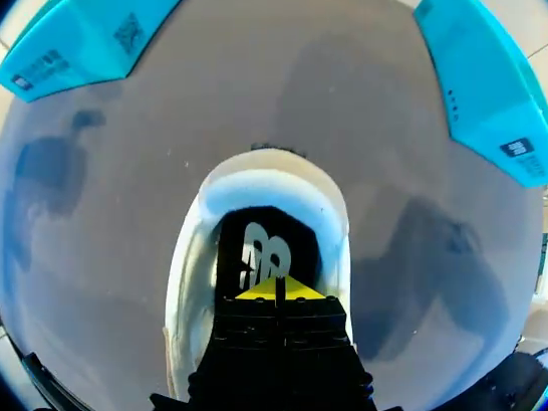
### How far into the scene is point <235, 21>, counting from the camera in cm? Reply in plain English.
18 centimeters, roughly.

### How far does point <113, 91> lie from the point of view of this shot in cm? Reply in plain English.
Depth: 17 centimeters.

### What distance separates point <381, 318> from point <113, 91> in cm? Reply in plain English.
They're about 39 centimeters apart.

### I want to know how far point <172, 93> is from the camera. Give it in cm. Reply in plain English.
Point <172, 93> sits about 17 centimeters away.

